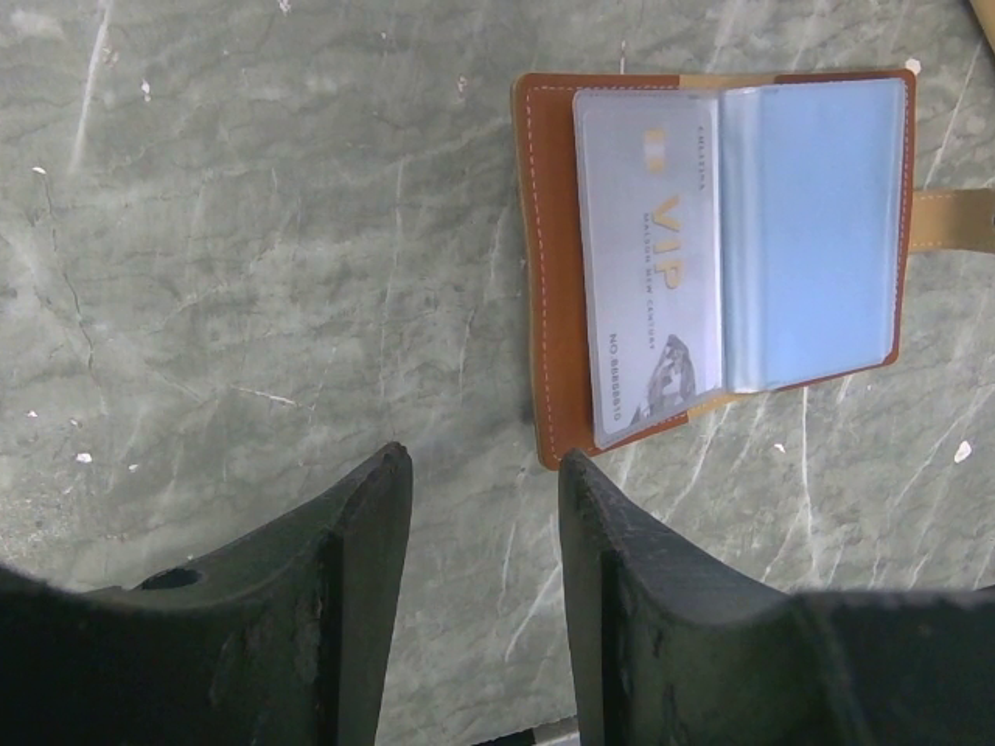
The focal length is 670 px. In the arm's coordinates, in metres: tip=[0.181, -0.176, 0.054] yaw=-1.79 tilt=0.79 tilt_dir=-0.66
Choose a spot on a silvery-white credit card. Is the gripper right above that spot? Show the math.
Silvery-white credit card: pixel (647, 143)
Where the gripper would land: (422, 407)
Error right in the picture ≈ 0.056 m
Error up in the picture ≈ 0.074 m
Picture right, in the arm's axes = (cos(yaw), sin(yaw)) = (cos(-1.79), sin(-1.79)) = (-0.217, -0.976)
Picture up, in the arm's axes = (-sin(yaw), cos(yaw)) = (0.976, -0.217)
Move = error right × picture right + error up × picture up = 0.056 × (-0.217, -0.976) + 0.074 × (0.976, -0.217) = (0.060, -0.071) m
Goal = tip + move = (0.181, -0.176) + (0.060, -0.071) = (0.241, -0.247) m
Length of the move = √(0.060² + (-0.071)²) = 0.093 m
Lined up (within 0.02 m)? 0.093 ≥ 0.02, so no
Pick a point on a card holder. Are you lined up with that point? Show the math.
Card holder: pixel (972, 218)
Where the gripper would land: (422, 407)
Error right in the picture ≈ 0.184 m
Error up in the picture ≈ 0.057 m
Picture right, in the arm's axes = (cos(yaw), sin(yaw)) = (cos(-1.79), sin(-1.79)) = (-0.217, -0.976)
Picture up, in the arm's axes = (-sin(yaw), cos(yaw)) = (0.976, -0.217)
Move = error right × picture right + error up × picture up = 0.184 × (-0.217, -0.976) + 0.057 × (0.976, -0.217) = (0.016, -0.192) m
Goal = tip + move = (0.181, -0.176) + (0.016, -0.192) = (0.197, -0.368) m
Length of the move = √(0.016² + (-0.192)²) = 0.193 m
Lined up (within 0.02 m)? 0.193 ≥ 0.02, so no
